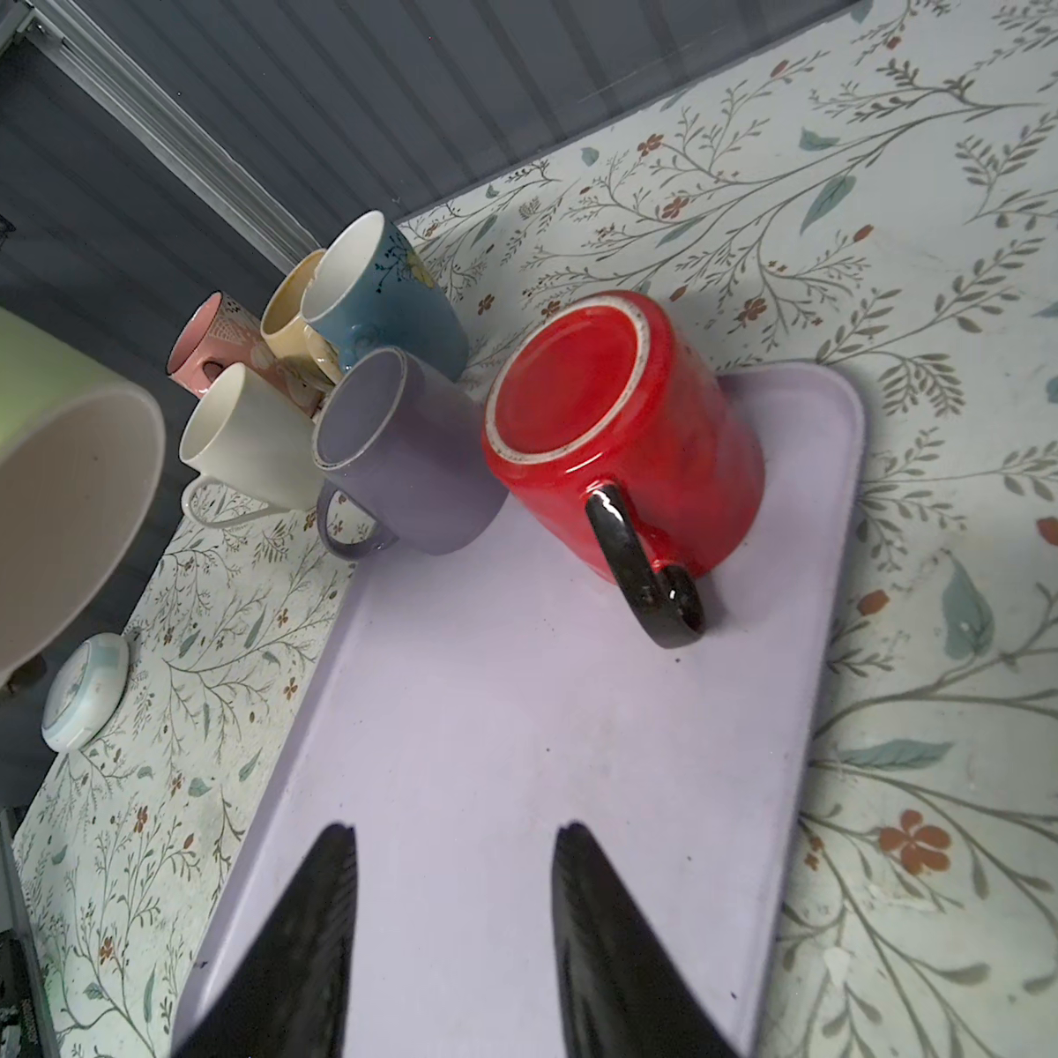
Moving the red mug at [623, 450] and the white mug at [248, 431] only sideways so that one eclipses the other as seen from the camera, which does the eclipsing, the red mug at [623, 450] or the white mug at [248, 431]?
The red mug

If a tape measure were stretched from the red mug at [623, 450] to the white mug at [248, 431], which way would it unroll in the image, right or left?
Left

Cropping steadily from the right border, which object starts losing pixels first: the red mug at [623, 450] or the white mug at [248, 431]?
The red mug

